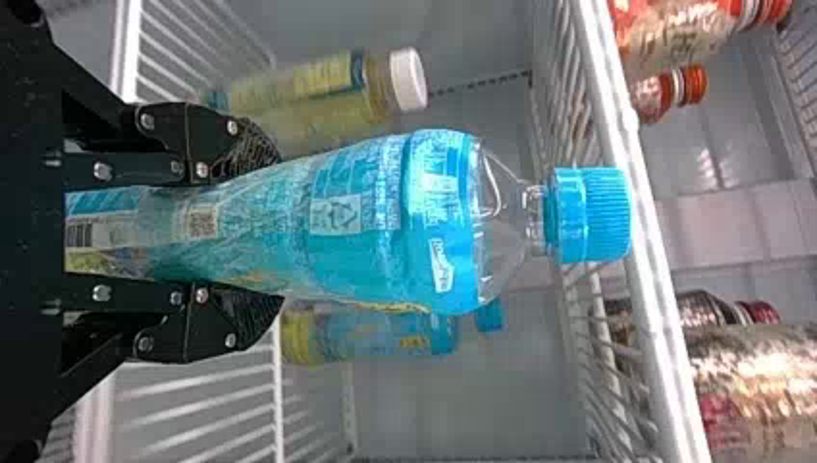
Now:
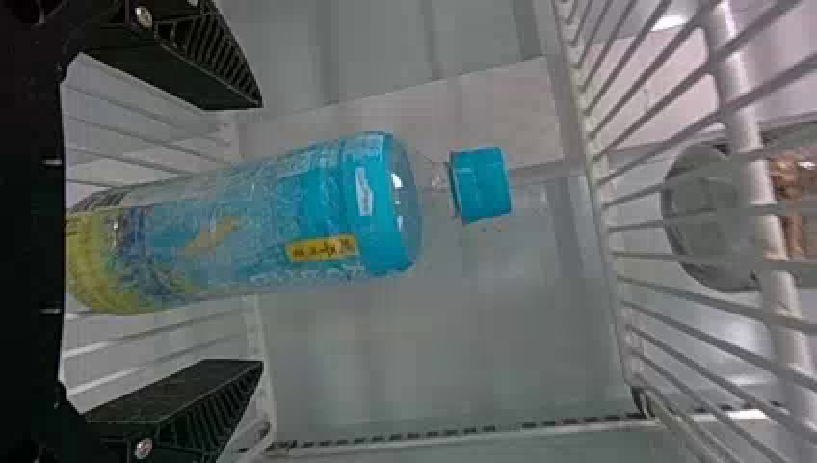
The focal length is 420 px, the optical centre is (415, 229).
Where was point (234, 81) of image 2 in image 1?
hidden
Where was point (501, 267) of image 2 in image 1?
[509, 351]
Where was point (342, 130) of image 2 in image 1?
hidden
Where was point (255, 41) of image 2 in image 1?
hidden
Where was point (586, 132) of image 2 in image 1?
[563, 271]
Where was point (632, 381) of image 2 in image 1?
[590, 433]
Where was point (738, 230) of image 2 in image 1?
[601, 349]
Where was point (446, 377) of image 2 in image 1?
[470, 422]
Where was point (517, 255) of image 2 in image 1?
[520, 344]
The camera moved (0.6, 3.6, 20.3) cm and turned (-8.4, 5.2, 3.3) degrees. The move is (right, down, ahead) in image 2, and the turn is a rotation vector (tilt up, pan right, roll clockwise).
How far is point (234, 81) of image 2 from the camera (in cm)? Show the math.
Match in image 1: hidden, so can't triangulate
Depth by eye ≈ 15.6 cm
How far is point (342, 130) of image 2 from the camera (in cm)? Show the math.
Match in image 1: hidden, so can't triangulate
Depth by eye ≈ 34.9 cm
